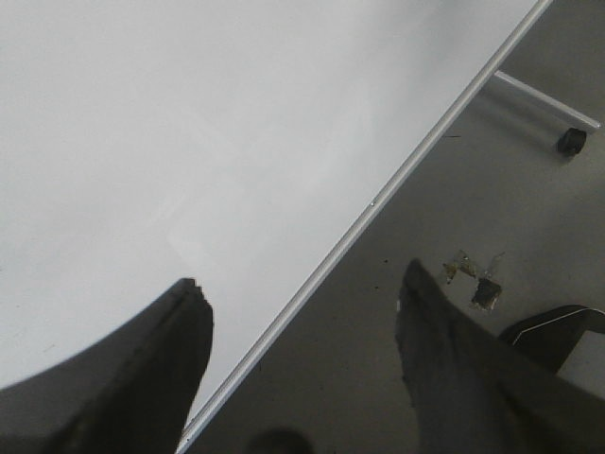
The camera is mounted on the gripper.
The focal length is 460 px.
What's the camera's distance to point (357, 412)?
1.024 m, roughly.
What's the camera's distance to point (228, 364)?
0.427 m, roughly.
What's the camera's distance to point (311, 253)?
0.444 m, roughly.
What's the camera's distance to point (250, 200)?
0.386 m, roughly.
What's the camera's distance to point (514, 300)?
1.052 m, roughly.
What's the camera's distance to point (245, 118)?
0.360 m, roughly.
